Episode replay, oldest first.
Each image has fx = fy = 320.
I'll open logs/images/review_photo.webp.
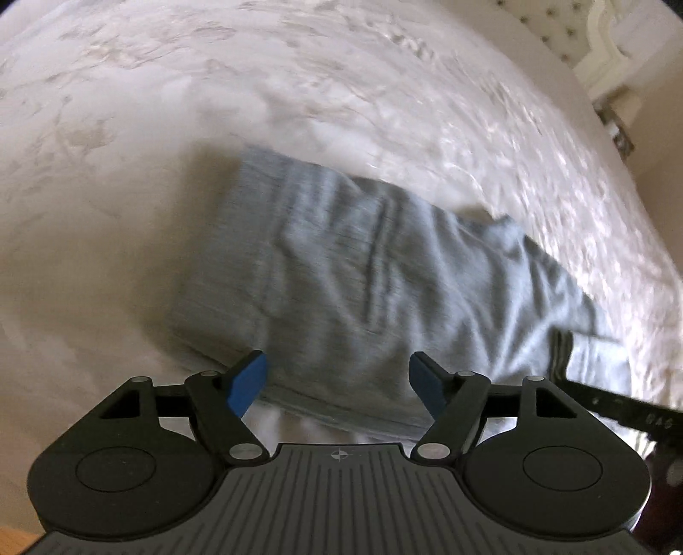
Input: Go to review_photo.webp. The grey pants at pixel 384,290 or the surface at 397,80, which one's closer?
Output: grey pants at pixel 384,290
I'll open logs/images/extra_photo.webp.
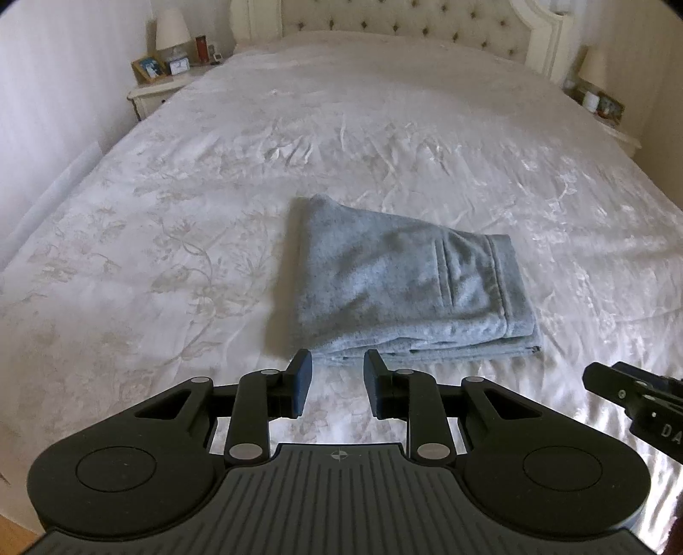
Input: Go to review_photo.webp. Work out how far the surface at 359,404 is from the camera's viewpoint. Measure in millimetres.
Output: 180
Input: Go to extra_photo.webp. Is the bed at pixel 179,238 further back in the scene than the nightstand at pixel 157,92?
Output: no
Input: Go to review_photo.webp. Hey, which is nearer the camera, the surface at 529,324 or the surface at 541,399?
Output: surface at 541,399
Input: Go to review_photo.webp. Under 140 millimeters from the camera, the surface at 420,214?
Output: no
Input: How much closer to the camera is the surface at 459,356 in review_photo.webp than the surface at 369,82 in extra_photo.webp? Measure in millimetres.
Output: 610
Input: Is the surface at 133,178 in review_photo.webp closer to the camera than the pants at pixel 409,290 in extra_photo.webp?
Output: yes
